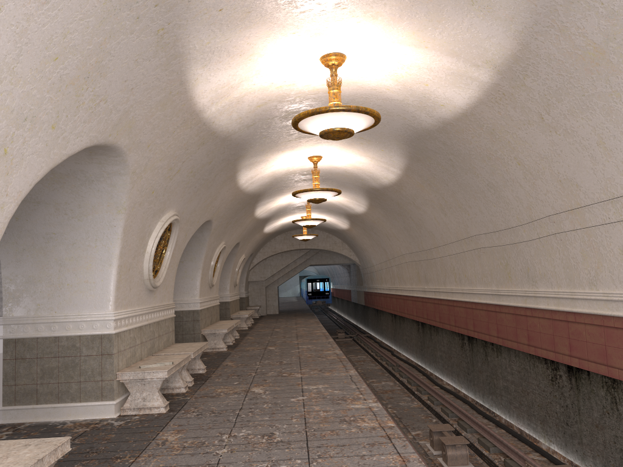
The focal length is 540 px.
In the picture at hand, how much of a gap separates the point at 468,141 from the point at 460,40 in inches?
90.0

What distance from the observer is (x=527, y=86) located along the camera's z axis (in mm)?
5430

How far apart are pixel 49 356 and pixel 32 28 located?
438 centimetres

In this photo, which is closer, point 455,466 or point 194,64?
point 194,64

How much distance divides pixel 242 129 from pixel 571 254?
4.65 m

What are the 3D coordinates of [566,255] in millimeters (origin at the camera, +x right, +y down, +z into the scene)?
(3140, 273, 6638)

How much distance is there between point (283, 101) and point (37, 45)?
4.25 metres

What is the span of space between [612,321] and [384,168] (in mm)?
5759

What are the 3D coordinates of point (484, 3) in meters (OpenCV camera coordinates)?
(1.48, -1.97, 4.62)

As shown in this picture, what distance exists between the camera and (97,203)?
20.1 feet

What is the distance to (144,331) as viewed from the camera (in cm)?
774

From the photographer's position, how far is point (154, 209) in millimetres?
7239

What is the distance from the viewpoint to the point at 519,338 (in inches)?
325

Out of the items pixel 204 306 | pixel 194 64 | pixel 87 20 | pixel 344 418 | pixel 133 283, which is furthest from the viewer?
pixel 204 306

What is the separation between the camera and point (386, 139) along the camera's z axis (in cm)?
906

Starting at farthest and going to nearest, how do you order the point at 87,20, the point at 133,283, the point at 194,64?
the point at 133,283, the point at 194,64, the point at 87,20

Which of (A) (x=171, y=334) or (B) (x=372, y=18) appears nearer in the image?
(B) (x=372, y=18)

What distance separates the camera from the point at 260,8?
4745mm

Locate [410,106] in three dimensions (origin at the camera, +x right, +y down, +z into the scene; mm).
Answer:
(1350, -1730, 7323)

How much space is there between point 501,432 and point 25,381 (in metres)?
6.87

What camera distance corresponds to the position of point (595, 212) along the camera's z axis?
580cm

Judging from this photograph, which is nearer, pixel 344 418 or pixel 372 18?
pixel 372 18

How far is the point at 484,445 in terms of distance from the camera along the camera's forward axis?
7783 mm
